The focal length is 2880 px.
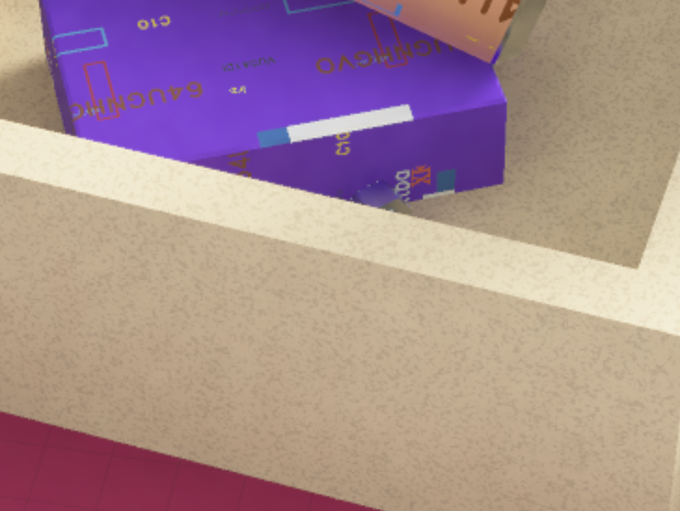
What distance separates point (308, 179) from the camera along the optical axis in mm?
621

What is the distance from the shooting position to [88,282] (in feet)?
1.835

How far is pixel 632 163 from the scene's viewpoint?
642mm

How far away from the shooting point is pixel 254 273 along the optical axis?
0.540 meters

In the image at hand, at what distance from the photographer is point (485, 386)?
0.543m

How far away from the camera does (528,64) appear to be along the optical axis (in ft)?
2.176

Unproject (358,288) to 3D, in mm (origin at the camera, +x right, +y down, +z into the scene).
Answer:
(3, 6, 534)

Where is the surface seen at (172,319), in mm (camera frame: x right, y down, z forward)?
(-33, 12, 559)

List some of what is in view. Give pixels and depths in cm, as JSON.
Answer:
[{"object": "box", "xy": [265, 75], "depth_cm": 62.3}]

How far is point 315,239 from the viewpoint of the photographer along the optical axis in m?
0.531

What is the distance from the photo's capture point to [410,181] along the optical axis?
2.064 ft
